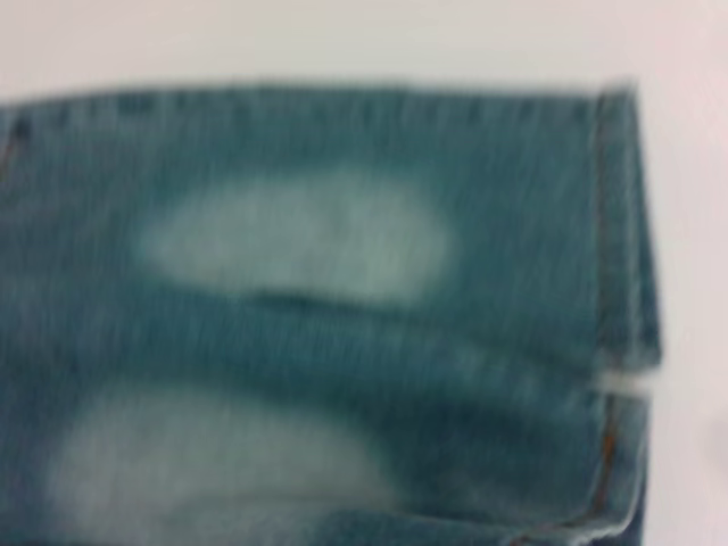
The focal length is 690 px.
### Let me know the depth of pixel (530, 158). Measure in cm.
~36.9 centimeters.

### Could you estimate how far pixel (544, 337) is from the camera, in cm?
~31.3 centimeters.

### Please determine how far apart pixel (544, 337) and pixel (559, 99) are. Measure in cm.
~14.7 centimeters.

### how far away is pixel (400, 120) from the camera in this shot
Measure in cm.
~40.1 centimeters.

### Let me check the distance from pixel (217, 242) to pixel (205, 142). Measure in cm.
~7.7 centimeters.

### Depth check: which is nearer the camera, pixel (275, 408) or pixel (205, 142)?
Pixel (275, 408).

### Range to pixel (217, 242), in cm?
~37.6 centimeters.

